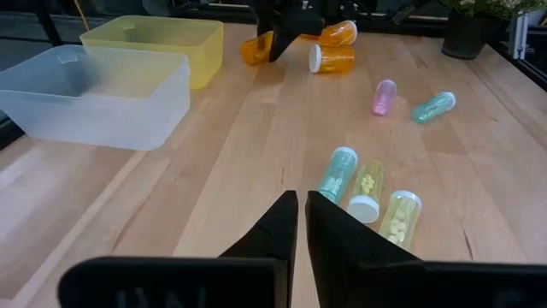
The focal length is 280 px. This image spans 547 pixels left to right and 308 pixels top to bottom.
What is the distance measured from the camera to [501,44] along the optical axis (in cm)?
62.4

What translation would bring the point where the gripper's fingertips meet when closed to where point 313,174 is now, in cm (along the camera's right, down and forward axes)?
(3.0, 0.1, 18.9)

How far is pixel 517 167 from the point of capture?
31.6cm

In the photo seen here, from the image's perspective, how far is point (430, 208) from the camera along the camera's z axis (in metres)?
0.267

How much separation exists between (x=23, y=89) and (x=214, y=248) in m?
0.307

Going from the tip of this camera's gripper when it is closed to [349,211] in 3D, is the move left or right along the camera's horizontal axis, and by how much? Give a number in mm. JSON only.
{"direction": "right", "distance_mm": 56}

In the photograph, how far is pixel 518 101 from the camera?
1.436 feet

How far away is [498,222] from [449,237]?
0.057 meters

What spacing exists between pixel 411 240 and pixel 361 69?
36.3cm

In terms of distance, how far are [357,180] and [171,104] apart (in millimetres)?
233

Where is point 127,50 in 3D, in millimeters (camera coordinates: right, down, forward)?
(-200, -144, 371)

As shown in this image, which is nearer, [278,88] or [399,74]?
[278,88]

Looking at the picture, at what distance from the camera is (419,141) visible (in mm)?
349

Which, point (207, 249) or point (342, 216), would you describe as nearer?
point (342, 216)

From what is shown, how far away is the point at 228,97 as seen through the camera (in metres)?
0.421

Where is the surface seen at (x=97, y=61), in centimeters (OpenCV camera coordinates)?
(-25.4, -13.5, 38.8)

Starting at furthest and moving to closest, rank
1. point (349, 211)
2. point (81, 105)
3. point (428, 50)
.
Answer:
point (428, 50) → point (81, 105) → point (349, 211)

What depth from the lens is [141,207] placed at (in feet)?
0.846

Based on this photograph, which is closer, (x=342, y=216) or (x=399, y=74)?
(x=342, y=216)

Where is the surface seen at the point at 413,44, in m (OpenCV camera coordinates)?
(0.315, -0.256, 0.629)

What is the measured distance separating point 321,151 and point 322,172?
36 millimetres

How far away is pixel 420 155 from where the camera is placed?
1.075 feet

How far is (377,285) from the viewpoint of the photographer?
0.048 meters

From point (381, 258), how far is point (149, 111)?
0.286 meters

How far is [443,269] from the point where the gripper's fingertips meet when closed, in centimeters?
7.6

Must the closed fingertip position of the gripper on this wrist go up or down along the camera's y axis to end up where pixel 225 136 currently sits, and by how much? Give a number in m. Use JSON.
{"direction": "up", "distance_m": 0.044}

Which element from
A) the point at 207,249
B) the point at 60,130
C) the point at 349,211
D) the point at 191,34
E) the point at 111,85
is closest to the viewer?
the point at 207,249
